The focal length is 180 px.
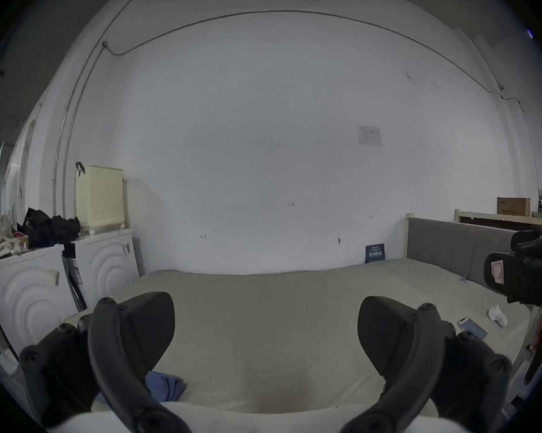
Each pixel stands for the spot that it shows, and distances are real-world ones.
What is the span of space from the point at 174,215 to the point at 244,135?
0.789m

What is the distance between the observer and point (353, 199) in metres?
1.209

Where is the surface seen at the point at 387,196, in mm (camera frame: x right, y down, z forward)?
(908, -157, 1206)

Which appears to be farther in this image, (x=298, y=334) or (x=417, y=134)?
(x=417, y=134)

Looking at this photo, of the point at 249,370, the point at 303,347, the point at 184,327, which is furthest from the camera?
the point at 184,327

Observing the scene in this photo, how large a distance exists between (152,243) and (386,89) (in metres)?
2.459

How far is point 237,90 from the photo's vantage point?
3.772 ft

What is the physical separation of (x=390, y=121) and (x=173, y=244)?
2.051 meters

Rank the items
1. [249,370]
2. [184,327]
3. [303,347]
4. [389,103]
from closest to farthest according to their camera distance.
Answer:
[249,370], [303,347], [184,327], [389,103]

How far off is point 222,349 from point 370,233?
1.223 metres

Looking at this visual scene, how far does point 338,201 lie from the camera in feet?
3.970

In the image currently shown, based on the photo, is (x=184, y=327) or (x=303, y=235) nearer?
(x=184, y=327)

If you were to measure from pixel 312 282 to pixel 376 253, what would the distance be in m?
0.636

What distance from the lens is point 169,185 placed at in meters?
1.206

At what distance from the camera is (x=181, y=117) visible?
1163mm

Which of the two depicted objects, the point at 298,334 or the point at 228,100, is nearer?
the point at 298,334

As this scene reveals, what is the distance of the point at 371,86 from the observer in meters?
1.140

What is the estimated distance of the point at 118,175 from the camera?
3.519ft

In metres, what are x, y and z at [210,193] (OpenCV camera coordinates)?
(-0.423, -0.165, 1.206)

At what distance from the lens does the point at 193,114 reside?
3.814 ft

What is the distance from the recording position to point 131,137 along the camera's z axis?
1169 millimetres

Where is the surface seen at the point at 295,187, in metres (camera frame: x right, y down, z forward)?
(0.168, -0.196, 1.203)

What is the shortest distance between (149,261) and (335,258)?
1.491m
